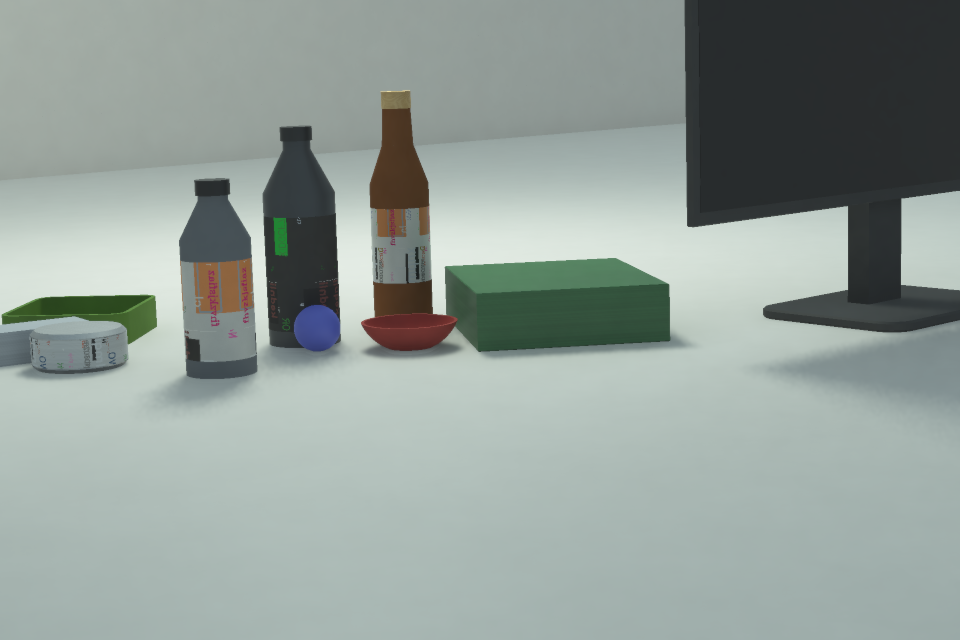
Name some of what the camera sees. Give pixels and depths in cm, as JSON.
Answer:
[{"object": "ball", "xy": [317, 328], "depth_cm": 158.4}]

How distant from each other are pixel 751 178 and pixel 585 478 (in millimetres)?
542

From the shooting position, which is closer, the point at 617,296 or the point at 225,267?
the point at 225,267

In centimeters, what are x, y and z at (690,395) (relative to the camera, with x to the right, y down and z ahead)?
(16.4, 5.9, 135.8)

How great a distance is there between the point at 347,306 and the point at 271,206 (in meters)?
0.287

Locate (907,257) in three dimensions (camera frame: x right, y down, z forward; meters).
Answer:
(0.528, -0.077, 2.158)

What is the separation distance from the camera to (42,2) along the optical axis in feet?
13.388

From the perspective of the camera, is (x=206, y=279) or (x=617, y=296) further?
(x=617, y=296)

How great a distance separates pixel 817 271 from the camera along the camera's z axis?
2.054 metres

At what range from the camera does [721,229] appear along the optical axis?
254.0 centimetres

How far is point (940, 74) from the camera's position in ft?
5.751

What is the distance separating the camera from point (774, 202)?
159.3 centimetres

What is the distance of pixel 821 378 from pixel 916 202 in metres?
1.533

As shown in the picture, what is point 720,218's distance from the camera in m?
1.544

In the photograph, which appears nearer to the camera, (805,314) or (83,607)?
(83,607)

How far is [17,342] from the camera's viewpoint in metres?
1.582

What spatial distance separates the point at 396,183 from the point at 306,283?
0.176 m

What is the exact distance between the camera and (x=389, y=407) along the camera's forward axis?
1346 millimetres
